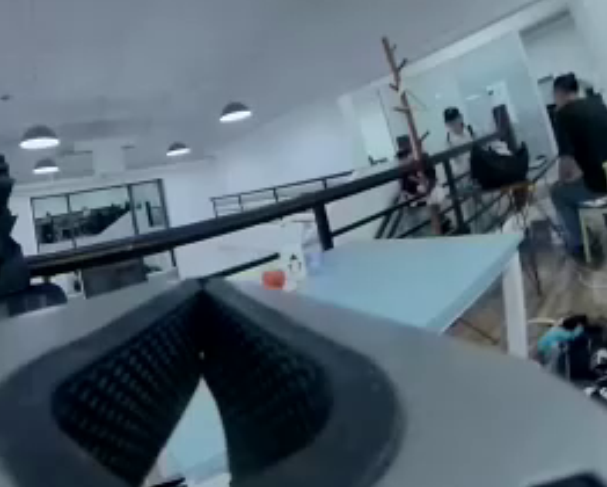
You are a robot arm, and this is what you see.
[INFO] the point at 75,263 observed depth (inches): 43
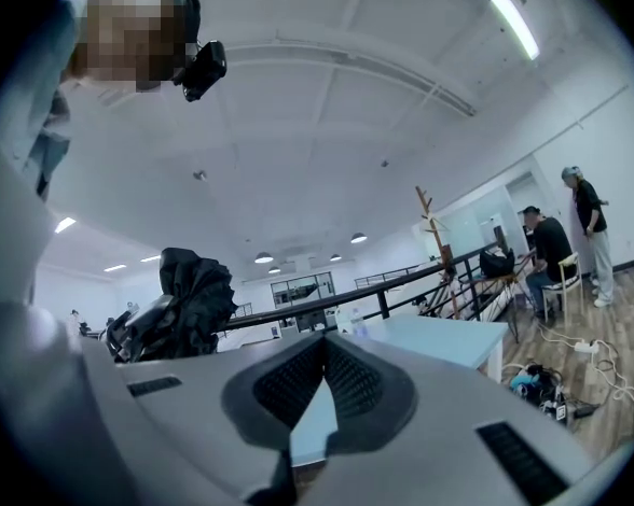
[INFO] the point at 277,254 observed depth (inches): 237
